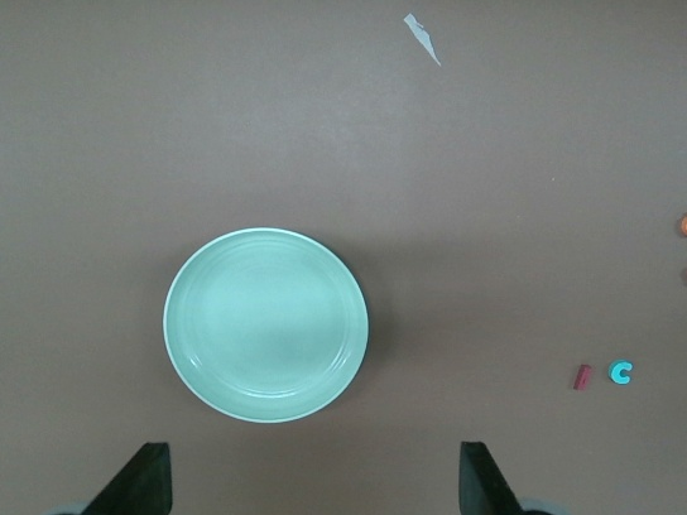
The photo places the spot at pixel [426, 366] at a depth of 512mm.
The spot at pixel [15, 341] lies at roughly 496mm from the camera.
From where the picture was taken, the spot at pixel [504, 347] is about 510mm away.
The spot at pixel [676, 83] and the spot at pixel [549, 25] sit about 138mm from each other.
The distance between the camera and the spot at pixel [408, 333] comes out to 505mm.
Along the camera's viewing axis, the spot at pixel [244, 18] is 453mm out.
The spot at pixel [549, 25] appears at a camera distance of 460mm.
